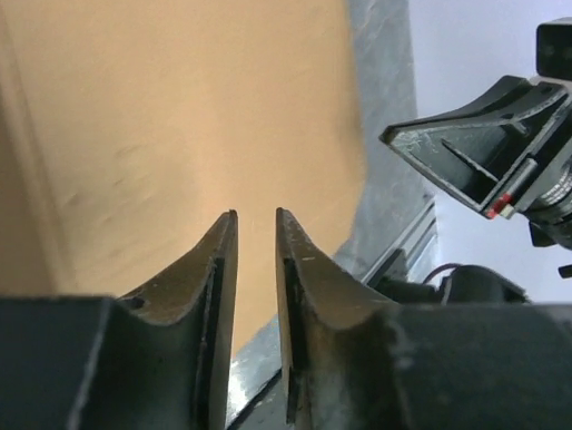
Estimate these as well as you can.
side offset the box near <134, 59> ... Left by 4.6 centimeters.
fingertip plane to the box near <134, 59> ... 5.6 centimeters.
